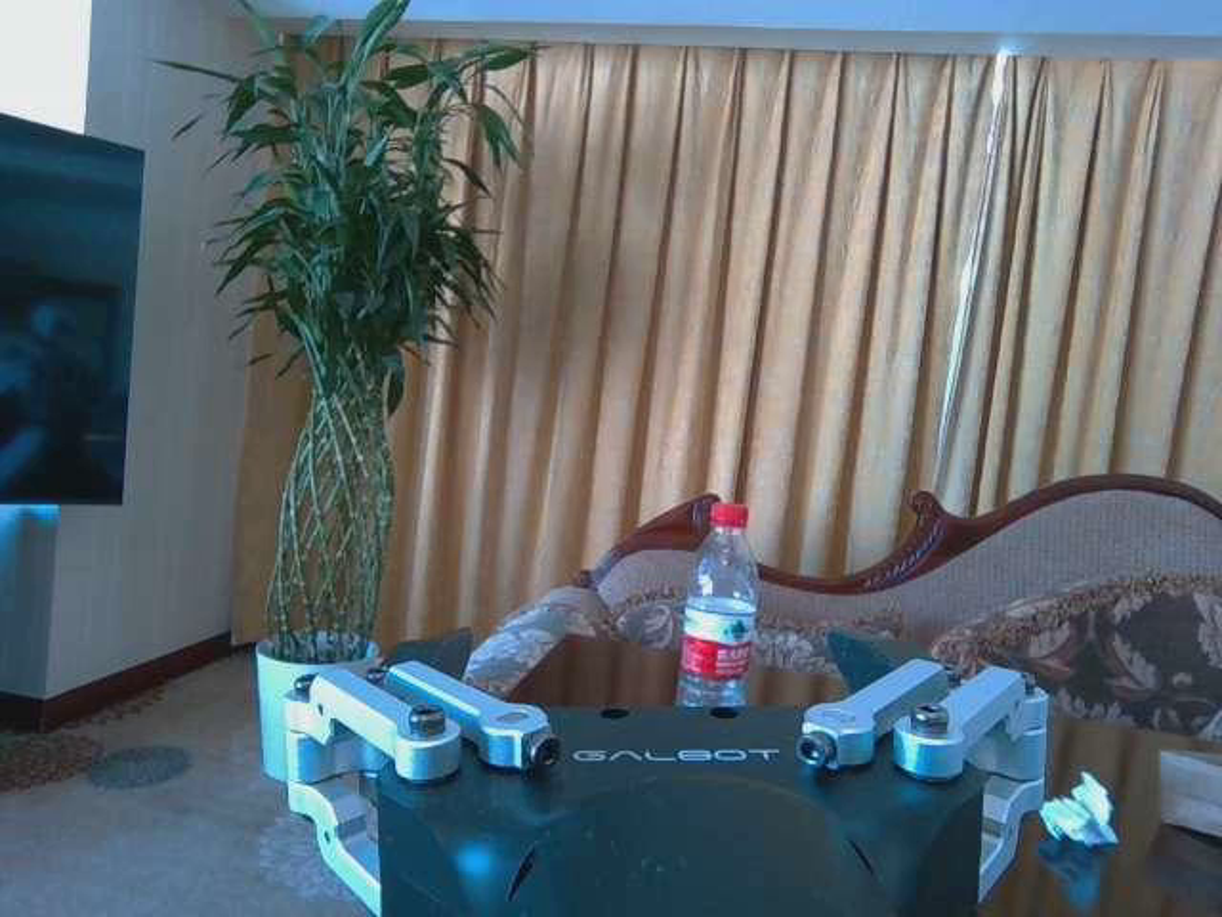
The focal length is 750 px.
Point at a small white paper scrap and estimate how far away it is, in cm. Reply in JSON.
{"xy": [1079, 816], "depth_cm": 54.5}
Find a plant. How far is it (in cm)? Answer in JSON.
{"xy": [350, 224], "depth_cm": 192.7}
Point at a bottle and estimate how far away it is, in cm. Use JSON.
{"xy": [722, 593], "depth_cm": 64.6}
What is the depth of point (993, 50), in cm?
236.0
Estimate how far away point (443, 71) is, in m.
2.015
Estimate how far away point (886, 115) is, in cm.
245.5
